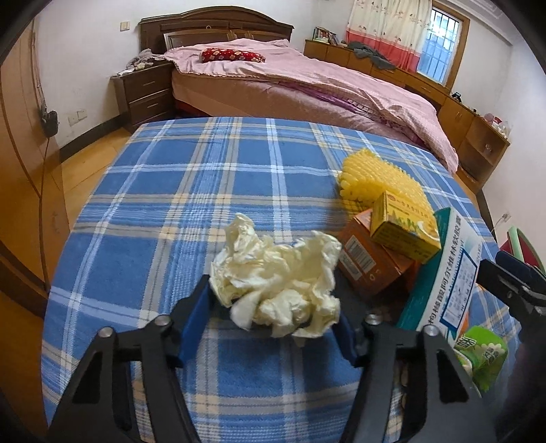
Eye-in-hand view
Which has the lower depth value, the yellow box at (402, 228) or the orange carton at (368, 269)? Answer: The yellow box
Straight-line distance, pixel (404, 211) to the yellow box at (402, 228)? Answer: 1.4 cm
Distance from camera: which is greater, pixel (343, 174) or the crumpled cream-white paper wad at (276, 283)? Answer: Pixel (343, 174)
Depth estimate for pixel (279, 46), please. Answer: 180.4 cm
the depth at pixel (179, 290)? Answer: 11.9 cm
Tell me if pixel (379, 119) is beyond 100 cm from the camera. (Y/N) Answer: N
